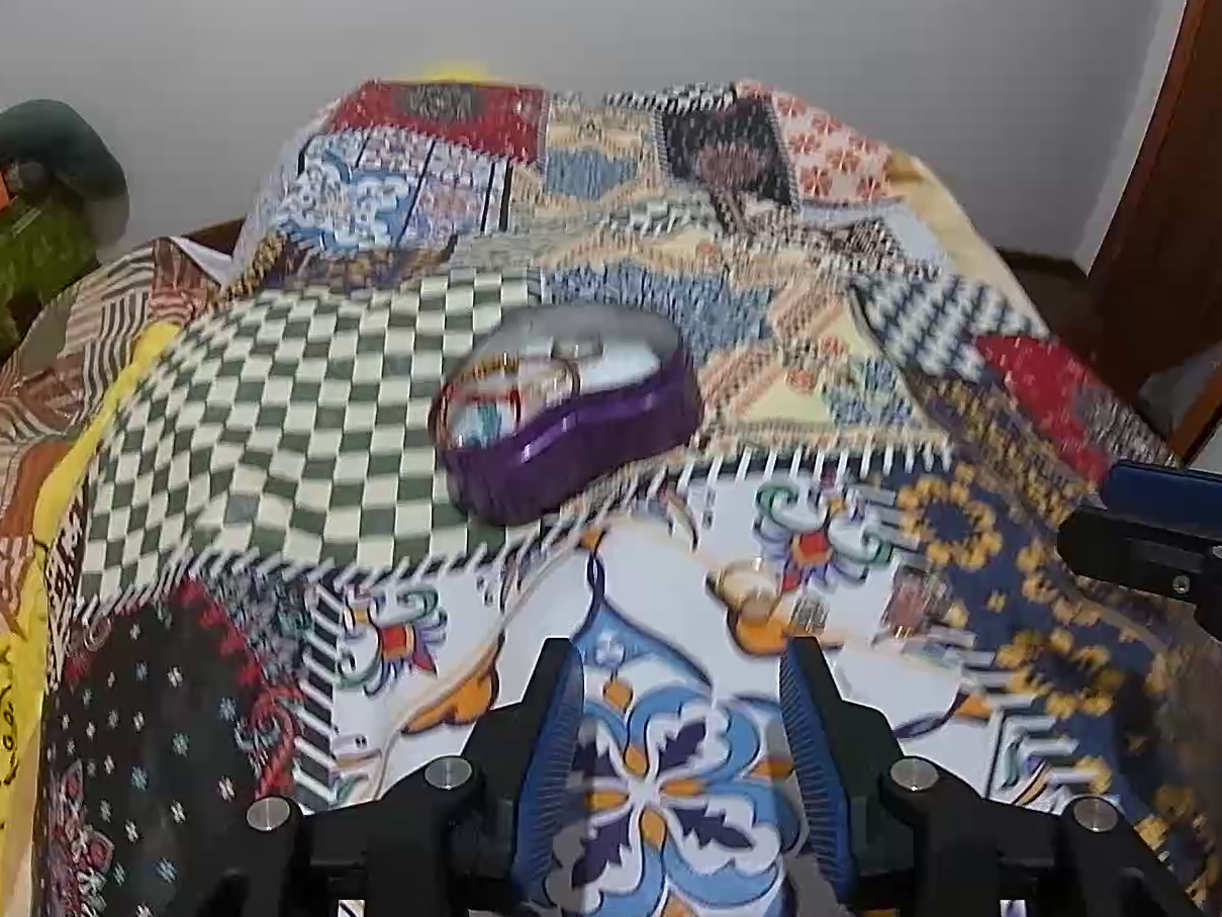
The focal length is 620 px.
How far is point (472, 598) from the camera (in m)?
0.197
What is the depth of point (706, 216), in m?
0.422
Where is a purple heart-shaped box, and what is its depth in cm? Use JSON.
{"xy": [572, 426], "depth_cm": 20.6}
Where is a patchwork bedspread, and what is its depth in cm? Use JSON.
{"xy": [299, 416], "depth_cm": 24.1}
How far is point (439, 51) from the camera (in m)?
1.014
